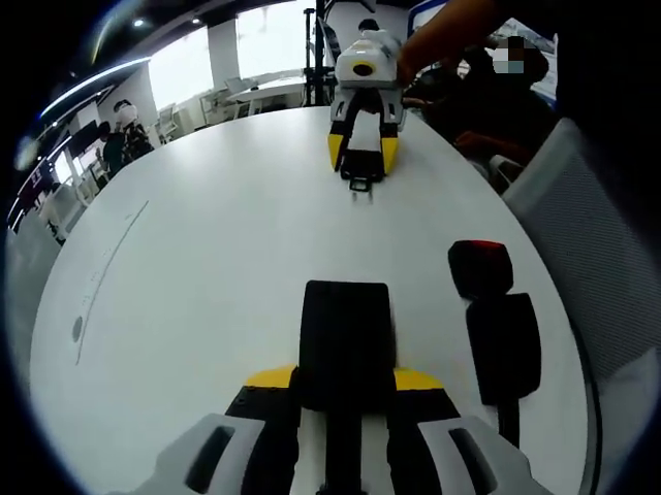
camera depth of pixel [443, 225]: 209 mm
estimated depth of pixel [203, 411]: 103 mm
pixel [206, 123] distance to camera: 2783 mm
pixel [441, 217] z-depth: 217 mm
pixel [164, 348] camera range: 129 mm
